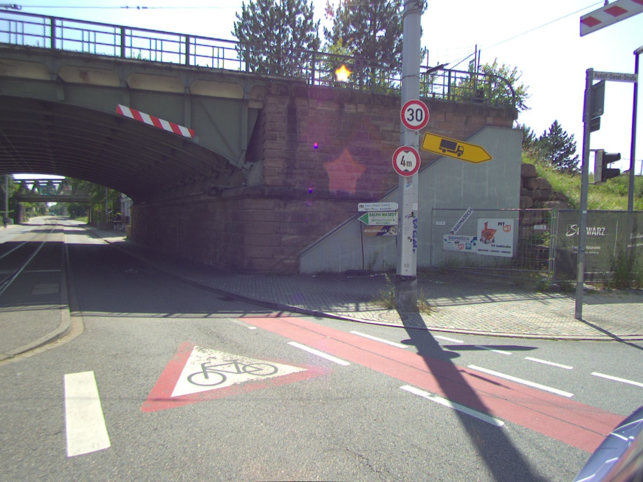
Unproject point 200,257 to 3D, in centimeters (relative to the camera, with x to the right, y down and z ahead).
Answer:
(-502, 65, 1629)

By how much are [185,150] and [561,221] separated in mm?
11385

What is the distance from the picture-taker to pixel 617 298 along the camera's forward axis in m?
9.29

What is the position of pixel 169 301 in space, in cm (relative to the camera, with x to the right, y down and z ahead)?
(-321, 123, 831)

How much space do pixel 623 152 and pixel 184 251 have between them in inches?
643

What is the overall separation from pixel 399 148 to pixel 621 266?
697 cm

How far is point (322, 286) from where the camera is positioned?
33.5 feet

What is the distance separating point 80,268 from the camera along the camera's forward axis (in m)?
13.7

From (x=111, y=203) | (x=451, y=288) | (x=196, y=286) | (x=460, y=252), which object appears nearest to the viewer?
(x=451, y=288)

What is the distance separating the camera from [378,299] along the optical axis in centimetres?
868

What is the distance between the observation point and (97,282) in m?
10.3

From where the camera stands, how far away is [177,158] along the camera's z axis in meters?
14.8

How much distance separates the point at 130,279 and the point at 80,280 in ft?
4.24

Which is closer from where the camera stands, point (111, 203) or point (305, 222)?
point (305, 222)

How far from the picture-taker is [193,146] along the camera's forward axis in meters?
13.6

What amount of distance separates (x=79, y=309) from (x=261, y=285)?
4.28 meters

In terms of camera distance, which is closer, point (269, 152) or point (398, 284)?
point (398, 284)

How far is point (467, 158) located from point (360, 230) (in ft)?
16.9

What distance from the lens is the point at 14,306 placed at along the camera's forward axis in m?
6.63

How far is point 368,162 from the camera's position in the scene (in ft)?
42.6

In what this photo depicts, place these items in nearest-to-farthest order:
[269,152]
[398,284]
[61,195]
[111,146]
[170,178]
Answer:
[398,284], [269,152], [111,146], [170,178], [61,195]

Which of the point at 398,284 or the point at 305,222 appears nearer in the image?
the point at 398,284

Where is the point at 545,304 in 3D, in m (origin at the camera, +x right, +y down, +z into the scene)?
(4.59, 1.25, 8.43)
